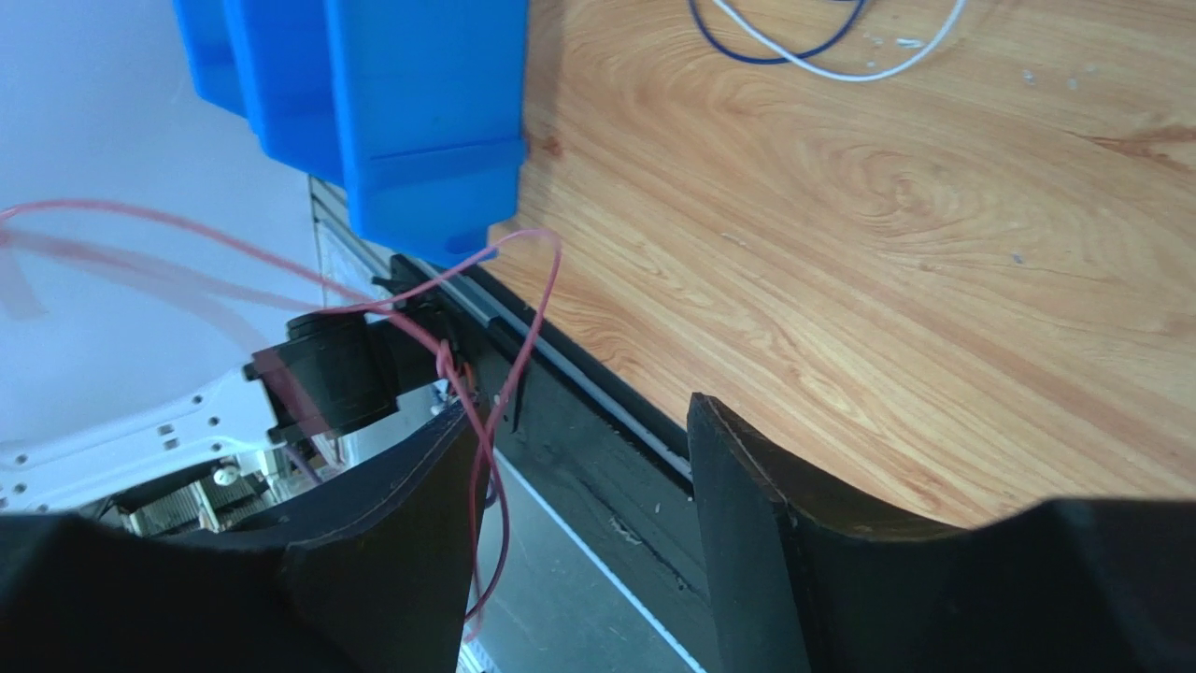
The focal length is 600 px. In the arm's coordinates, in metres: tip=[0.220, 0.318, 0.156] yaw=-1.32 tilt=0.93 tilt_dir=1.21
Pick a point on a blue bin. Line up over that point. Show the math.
Blue bin: at (365, 98)
Spot straight below the gripper: (859, 278)
Error right in the image ≈ -0.201 m
Error up in the image ≈ 0.067 m
Image right, in the arm's axes = (cos(yaw), sin(yaw)) = (cos(-1.32), sin(-1.32)) = (0.248, -0.969)
Image up, in the arm's axes = (-sin(yaw), cos(yaw)) = (0.969, 0.248)
Move = error right · image right + error up · image up = -0.201 · (0.248, -0.969) + 0.067 · (0.969, 0.248) = (0.015, 0.211) m
New position = tip + move = (0.220, 0.318) + (0.015, 0.211) = (0.235, 0.529) m
Length of the move = √(0.015² + 0.211²) = 0.212 m
Lined up already (within 0.02 m)? 0.212 ≥ 0.02, so no
